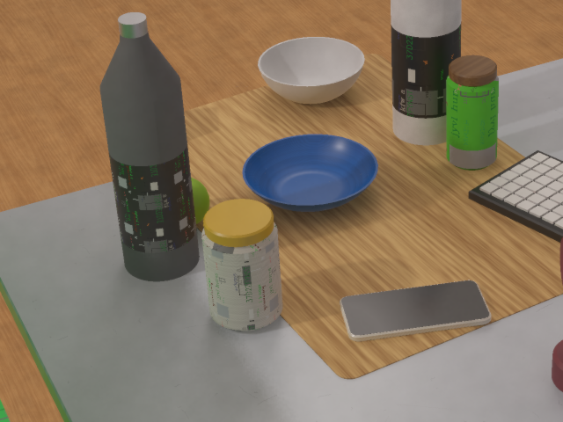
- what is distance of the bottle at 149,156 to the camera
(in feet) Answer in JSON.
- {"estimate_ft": 5.2}
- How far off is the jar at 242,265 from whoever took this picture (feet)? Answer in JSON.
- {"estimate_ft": 5.1}
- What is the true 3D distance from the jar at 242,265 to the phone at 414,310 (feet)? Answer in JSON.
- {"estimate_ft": 0.7}
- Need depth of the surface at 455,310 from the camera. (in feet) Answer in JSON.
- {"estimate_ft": 5.2}
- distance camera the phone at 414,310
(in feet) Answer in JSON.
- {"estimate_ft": 5.2}
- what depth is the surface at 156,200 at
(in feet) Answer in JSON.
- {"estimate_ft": 5.3}
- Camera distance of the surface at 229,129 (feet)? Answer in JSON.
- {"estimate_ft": 6.5}
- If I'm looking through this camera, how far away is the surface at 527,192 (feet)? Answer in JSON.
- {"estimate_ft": 5.8}
